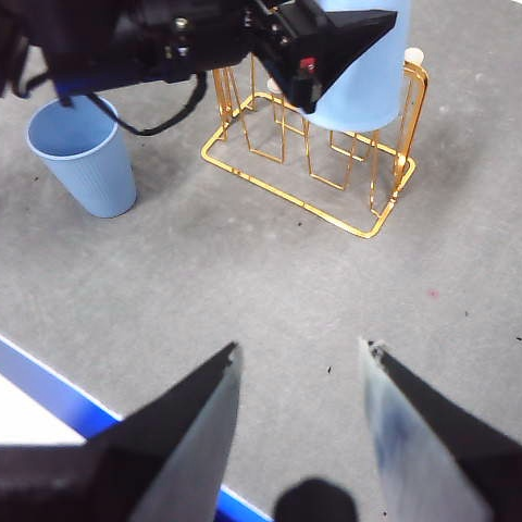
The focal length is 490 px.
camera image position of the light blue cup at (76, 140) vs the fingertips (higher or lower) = higher
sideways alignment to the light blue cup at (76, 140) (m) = left 0.230
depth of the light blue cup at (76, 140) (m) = 0.491
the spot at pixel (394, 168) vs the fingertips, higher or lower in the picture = higher
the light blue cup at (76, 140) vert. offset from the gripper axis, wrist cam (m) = up 0.005
